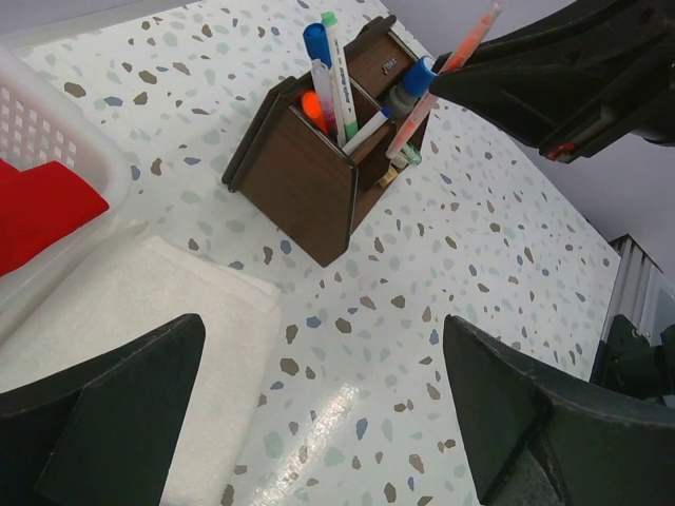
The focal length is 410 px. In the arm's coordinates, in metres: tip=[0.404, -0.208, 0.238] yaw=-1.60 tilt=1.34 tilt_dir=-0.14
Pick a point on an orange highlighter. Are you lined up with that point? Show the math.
Orange highlighter: at (310, 100)
Where the gripper would land if lowered vertically: (221, 397)
Error right in the image: about 0.021 m
Error up in the image: about 0.207 m
Image right, in the arm's axes = (cos(yaw), sin(yaw)) = (cos(-1.60), sin(-1.60)) = (-0.029, -1.000)
Image up, in the arm's axes = (-sin(yaw), cos(yaw)) = (1.000, -0.029)
Move = error right * image right + error up * image up = 0.021 * (-0.029, -1.000) + 0.207 * (1.000, -0.029) = (0.206, -0.027) m
New position = tip + move = (0.404, -0.208) + (0.206, -0.027) = (0.610, -0.235) m
Distance to move = sqrt(0.206^2 + (-0.027)^2) = 0.208 m
Lined up (within 0.02 m)? 0.208 >= 0.02, so no
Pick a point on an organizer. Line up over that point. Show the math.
Organizer: at (314, 190)
Where the gripper would land if lowered vertically: (221, 397)
Error right in the image: about 0.048 m
Error up in the image: about 0.166 m
Image right, in the arm's axes = (cos(yaw), sin(yaw)) = (cos(-1.60), sin(-1.60)) = (-0.029, -1.000)
Image up, in the arm's axes = (-sin(yaw), cos(yaw)) = (1.000, -0.029)
Move = error right * image right + error up * image up = 0.048 * (-0.029, -1.000) + 0.166 * (1.000, -0.029) = (0.165, -0.053) m
New position = tip + move = (0.404, -0.208) + (0.165, -0.053) = (0.569, -0.261) m
Distance to move = sqrt(0.165^2 + (-0.053)^2) = 0.173 m
Lined up before the move (within 0.02 m)? 0.173 >= 0.02, so no
